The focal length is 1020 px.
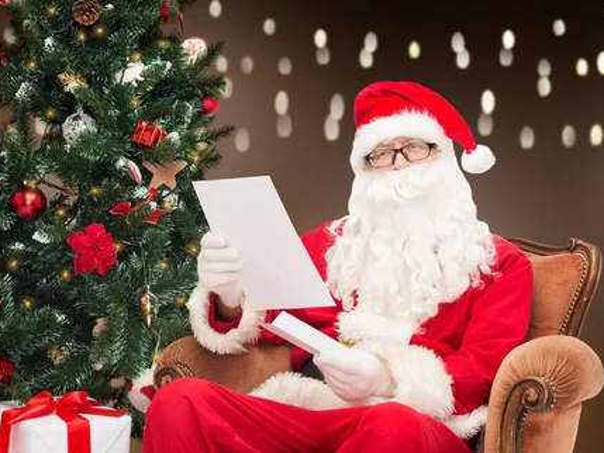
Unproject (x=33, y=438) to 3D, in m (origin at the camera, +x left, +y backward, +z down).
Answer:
(0.69, -2.66, 0.54)

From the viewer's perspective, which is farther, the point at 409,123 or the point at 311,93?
the point at 311,93

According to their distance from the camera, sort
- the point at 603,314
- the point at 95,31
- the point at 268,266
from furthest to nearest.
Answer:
the point at 603,314 > the point at 95,31 > the point at 268,266

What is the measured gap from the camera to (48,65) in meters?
3.16

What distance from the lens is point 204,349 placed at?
8.81 feet

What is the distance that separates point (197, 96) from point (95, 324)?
0.81 metres

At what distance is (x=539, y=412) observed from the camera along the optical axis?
7.31 ft

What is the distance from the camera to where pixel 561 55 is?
4.16 metres

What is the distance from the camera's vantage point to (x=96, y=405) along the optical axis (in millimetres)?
2849

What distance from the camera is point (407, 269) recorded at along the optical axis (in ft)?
9.05

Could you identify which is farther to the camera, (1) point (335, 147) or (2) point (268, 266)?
(1) point (335, 147)

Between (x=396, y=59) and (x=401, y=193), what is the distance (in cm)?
168

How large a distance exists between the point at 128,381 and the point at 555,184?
1.96 metres

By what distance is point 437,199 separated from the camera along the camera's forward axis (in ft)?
9.12

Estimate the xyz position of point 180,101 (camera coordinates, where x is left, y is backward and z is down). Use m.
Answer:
(0.38, -3.26, -0.39)

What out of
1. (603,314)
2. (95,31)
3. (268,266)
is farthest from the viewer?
(603,314)

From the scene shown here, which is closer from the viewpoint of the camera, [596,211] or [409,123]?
[409,123]

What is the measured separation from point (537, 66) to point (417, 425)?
2437mm

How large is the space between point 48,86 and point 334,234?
104cm

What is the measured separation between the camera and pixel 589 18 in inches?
162

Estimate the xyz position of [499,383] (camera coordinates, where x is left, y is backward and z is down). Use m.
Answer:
(-0.44, -2.27, 0.35)

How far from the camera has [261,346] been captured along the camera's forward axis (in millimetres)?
2760

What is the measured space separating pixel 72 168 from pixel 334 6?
5.39ft
